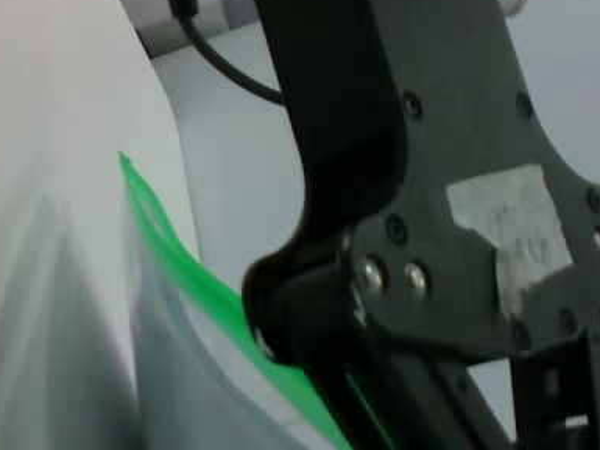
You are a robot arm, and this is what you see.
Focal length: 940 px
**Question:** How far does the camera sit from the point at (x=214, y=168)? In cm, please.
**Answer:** 74.1

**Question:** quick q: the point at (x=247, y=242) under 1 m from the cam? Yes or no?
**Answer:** yes

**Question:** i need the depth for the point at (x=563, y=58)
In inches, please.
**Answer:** 27.8

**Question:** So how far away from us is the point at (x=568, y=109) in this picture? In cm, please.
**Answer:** 68.0

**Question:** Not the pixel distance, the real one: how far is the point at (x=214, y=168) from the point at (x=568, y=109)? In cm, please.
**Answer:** 26.9

